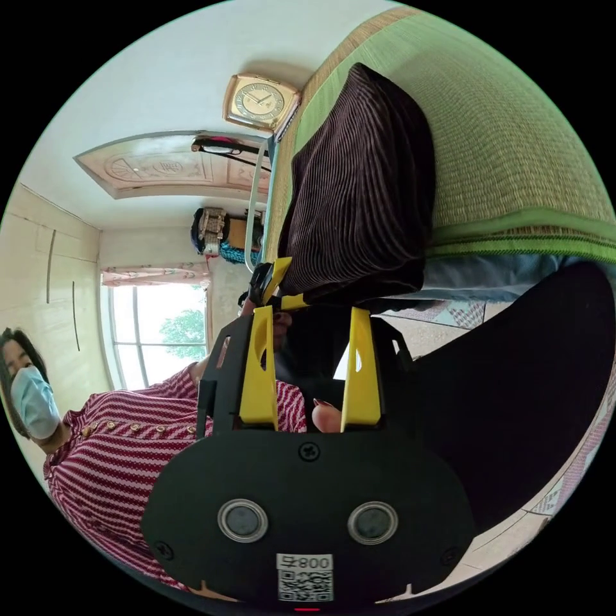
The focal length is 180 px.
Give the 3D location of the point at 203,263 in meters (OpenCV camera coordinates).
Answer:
(-2.140, -1.002, 3.168)

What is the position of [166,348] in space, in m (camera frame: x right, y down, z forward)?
(-3.421, 0.810, 3.445)

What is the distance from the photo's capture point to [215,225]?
2.293 m

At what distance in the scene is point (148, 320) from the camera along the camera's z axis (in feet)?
10.316

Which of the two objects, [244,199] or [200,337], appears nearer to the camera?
[244,199]

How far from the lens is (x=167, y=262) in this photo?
2.899 metres

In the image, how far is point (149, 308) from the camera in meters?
3.097

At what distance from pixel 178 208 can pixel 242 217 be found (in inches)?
43.99

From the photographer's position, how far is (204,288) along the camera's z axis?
10.701 feet

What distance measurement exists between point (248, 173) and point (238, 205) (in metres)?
0.711

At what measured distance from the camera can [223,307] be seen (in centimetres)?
345.2

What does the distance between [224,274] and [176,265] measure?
3.390 ft

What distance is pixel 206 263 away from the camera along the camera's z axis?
317.9 centimetres

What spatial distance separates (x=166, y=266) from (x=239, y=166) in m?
2.645

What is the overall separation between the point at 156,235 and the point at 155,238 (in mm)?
59

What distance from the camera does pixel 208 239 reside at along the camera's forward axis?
2.283 m

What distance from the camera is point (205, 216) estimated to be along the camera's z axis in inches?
85.74

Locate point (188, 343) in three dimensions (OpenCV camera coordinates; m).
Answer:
(-2.848, 0.690, 3.615)

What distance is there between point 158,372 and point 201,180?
4.330 metres

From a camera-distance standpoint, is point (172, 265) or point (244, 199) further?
point (172, 265)
